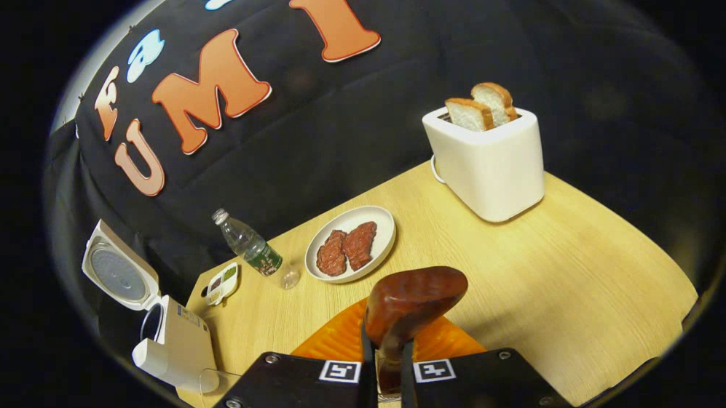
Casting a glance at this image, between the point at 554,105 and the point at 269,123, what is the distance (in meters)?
0.956

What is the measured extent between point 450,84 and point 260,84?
1.769ft

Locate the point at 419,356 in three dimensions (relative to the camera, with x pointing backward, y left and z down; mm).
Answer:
(-76, -22, 73)

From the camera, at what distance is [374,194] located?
60.6 cm

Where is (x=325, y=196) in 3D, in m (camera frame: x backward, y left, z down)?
(-0.735, 0.118, -0.028)

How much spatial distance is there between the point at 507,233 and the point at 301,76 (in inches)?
24.58

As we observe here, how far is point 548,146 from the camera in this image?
0.639 metres

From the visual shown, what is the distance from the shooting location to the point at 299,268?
0.493m

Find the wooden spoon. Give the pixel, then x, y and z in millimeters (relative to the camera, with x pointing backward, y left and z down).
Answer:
(410, 300), at (-69, -15, 36)

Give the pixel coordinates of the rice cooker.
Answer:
(171,348)

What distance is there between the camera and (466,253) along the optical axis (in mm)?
316

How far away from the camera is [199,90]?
48.0 centimetres

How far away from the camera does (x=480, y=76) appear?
542mm

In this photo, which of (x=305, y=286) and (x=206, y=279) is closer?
(x=305, y=286)

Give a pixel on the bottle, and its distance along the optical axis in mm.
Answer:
[245, 244], 394 mm

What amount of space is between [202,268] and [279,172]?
782mm

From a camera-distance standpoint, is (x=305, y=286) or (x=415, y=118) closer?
(x=305, y=286)

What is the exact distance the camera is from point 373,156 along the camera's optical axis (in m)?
0.673

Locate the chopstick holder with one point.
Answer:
[388, 399]

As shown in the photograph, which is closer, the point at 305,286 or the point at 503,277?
the point at 503,277

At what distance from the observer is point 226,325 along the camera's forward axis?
434mm
